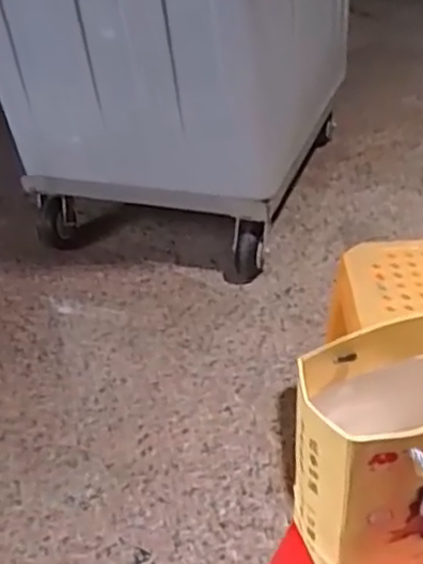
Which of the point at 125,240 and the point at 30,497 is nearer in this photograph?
the point at 30,497

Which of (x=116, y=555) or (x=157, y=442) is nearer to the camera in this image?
(x=116, y=555)

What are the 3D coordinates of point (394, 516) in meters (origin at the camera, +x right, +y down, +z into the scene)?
(0.104, 0.133, 0.407)

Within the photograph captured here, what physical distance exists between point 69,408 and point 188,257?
45.9cm

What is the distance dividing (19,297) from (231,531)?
2.205 ft

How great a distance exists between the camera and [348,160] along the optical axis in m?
1.82

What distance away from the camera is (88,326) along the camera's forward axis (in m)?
1.50

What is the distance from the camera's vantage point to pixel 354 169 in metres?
1.80

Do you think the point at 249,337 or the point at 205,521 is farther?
the point at 249,337

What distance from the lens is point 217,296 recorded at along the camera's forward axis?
4.924ft

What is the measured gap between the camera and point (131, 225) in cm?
163.2

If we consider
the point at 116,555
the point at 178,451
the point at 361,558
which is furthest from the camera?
the point at 178,451

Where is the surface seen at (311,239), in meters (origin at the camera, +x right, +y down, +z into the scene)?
(0.228, -0.096, 1.640)

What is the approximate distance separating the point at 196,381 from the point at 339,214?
636mm

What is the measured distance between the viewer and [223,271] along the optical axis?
1.55 metres

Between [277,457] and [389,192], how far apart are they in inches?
34.44

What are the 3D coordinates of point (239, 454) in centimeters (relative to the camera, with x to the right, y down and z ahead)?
(4.6, 27.3, 115.9)

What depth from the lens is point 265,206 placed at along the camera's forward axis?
1421 millimetres

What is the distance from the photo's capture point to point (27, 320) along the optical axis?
1.44 m

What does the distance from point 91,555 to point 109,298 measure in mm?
577

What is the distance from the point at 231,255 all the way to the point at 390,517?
3.736 ft

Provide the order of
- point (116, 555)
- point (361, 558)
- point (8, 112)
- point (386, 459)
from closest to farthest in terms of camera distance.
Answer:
1. point (386, 459)
2. point (361, 558)
3. point (116, 555)
4. point (8, 112)

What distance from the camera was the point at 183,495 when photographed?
1.12 meters
